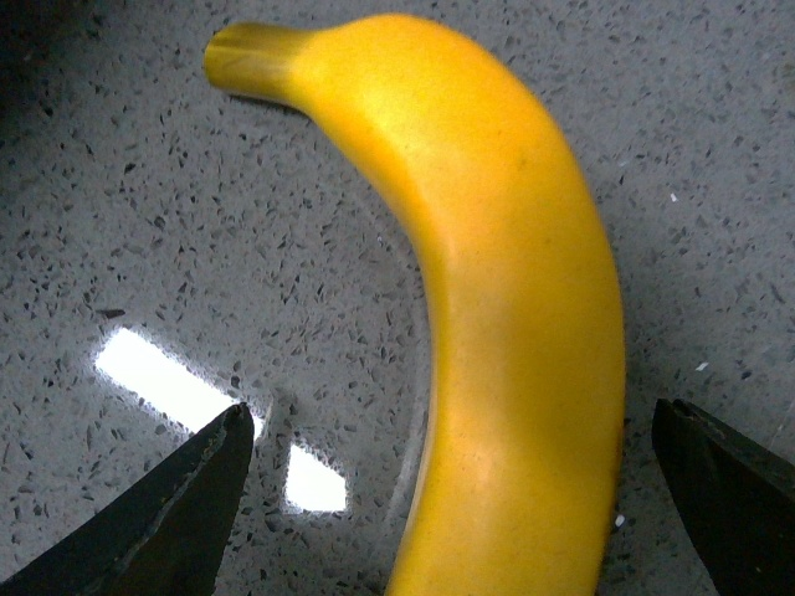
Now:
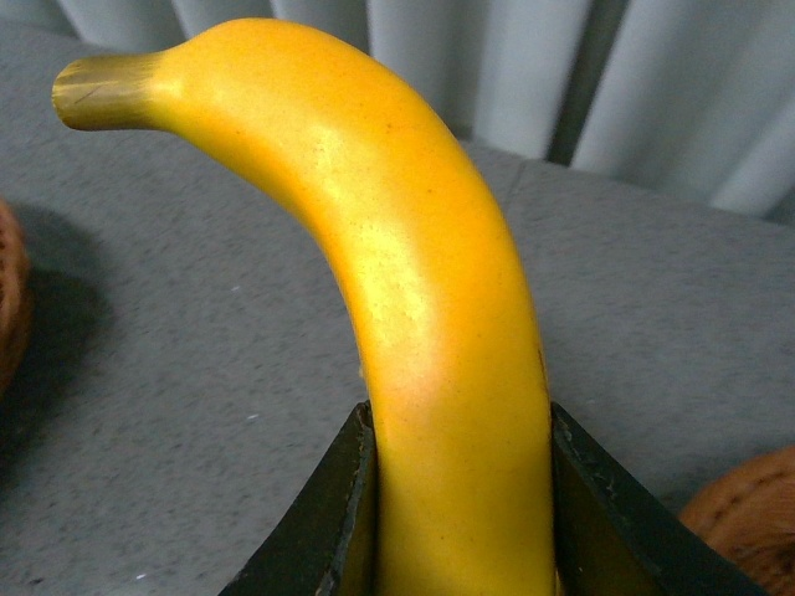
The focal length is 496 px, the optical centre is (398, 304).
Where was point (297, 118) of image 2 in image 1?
moved
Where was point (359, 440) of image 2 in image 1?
on the gripper
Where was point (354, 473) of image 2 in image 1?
on the gripper
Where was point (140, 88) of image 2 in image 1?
moved
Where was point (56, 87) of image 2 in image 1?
moved
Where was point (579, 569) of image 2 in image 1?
on the gripper
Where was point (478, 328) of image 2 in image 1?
moved
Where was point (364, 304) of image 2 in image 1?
moved
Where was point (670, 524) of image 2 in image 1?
on the gripper
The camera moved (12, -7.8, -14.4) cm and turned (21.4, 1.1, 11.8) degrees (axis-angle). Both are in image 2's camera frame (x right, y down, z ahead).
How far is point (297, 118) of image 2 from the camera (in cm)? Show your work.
In image 1: it moved, so can't triangulate
Depth by eye ≈ 8.8 cm
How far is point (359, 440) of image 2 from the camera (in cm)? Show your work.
In image 1: it moves with the camera, so can't triangulate
Depth by eye ≈ 8.5 cm
